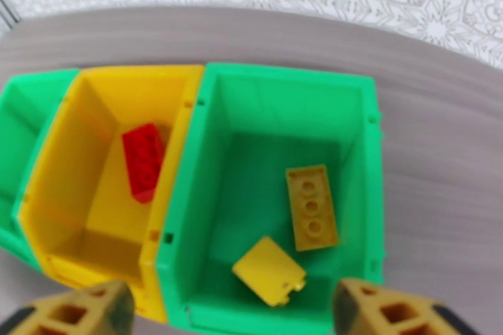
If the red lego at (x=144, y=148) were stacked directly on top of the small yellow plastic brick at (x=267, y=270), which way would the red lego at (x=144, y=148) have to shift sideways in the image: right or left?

right

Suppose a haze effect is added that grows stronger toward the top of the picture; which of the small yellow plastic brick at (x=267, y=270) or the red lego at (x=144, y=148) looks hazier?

the red lego

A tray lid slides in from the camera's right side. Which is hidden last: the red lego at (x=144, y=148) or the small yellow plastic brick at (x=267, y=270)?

the red lego

